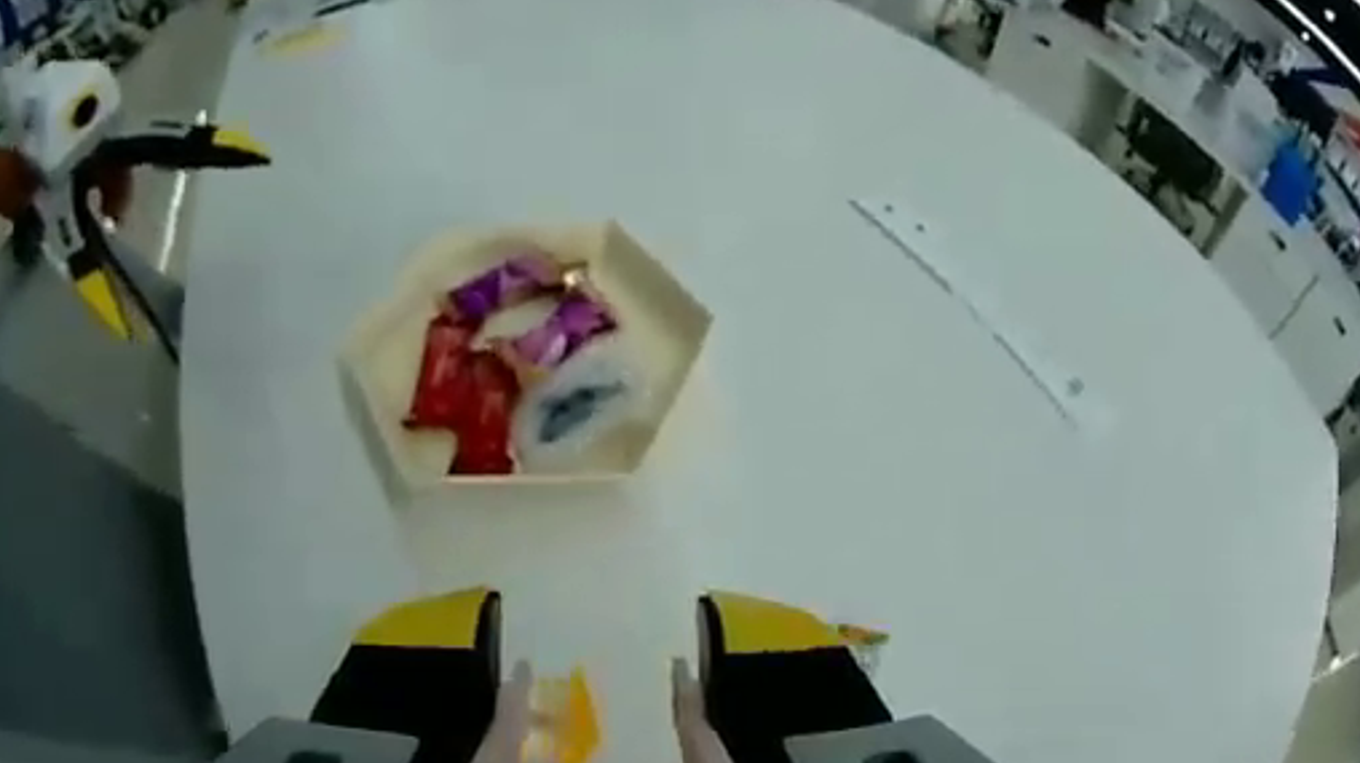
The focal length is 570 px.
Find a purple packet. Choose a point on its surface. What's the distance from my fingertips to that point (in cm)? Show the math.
Where the fingertips would meet: at (652, 581), depth ~ 12.8 cm
Purple packet: at (526, 277), depth ~ 36.9 cm
Ahead = object depth - fingertip depth = 36.9 - 12.8 = 24.1 cm
Right of the fingertips ~ -6.3 cm
Down from the fingertips ~ -10.3 cm
Straight-line distance = sqrt(ahead**2 + right**2 + down**2) = sqrt(24.1**2 + (-6.3)**2 + (-10.3)**2) = 27.0 cm
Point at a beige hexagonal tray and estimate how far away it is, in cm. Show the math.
Pixel: (662, 319)
Opposite edges: (341, 367), (701, 344)
Span in pixels = sqrt((701 - 341)**2 + (367 - 344)**2) = 361 px
Actual span ~ 21.9 cm
Depth = focal length * actual span / span in pixels = 570 * 21.9 / 361 = 34.6 cm
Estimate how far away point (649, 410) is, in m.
0.30
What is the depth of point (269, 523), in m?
0.28
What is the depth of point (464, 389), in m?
0.32
